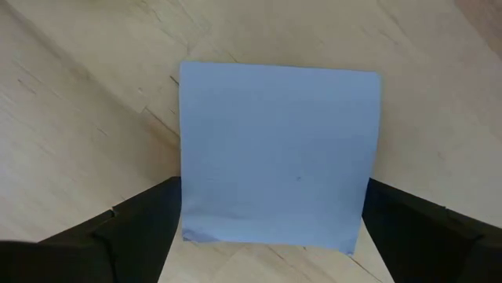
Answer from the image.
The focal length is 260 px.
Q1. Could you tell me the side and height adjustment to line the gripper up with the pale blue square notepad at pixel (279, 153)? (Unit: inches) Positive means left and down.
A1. -0.1, -0.7

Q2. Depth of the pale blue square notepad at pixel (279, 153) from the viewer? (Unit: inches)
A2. 3.9

